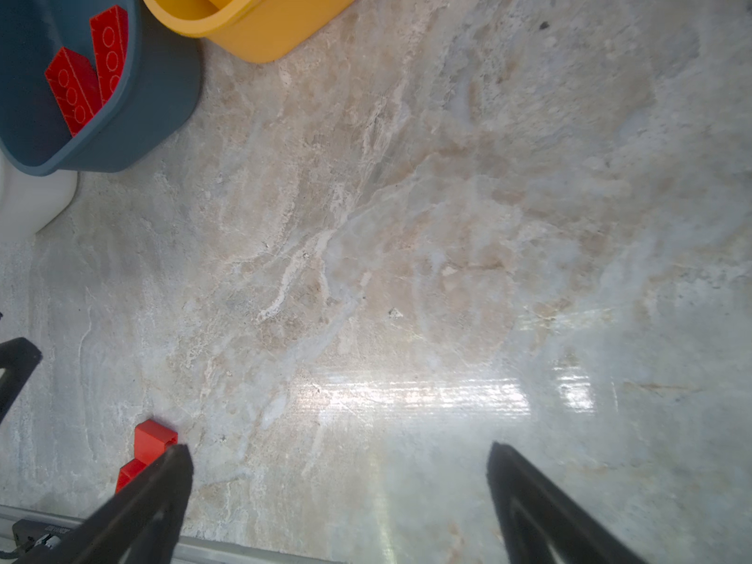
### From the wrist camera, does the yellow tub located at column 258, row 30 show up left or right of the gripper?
left

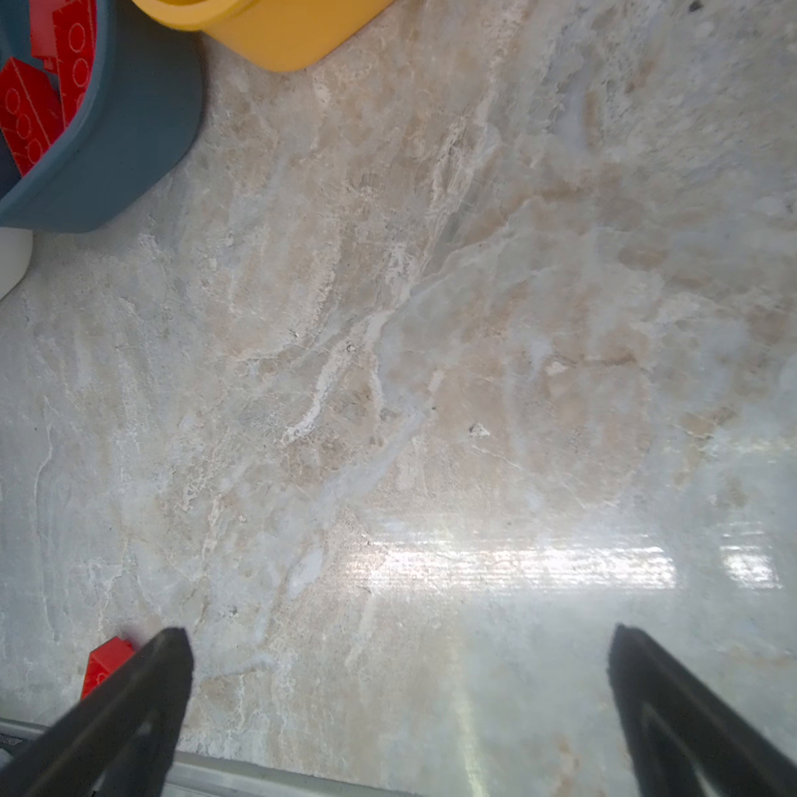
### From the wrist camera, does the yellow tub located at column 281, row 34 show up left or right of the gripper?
left

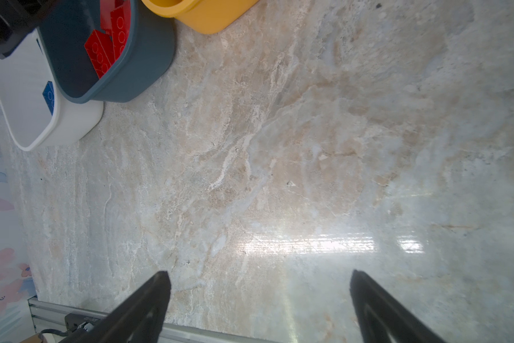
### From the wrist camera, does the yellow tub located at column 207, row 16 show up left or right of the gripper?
left

